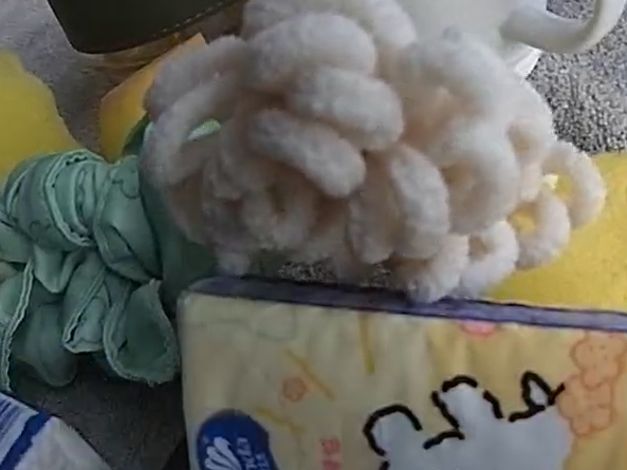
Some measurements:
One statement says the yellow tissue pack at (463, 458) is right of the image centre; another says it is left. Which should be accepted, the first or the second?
The first.

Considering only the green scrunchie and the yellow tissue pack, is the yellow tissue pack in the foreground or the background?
The foreground.

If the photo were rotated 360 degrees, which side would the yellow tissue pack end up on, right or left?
Right.

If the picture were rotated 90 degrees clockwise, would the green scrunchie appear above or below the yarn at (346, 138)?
Above.

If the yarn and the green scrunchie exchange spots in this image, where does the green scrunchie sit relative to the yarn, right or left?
Right.

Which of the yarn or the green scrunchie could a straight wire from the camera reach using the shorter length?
The yarn.

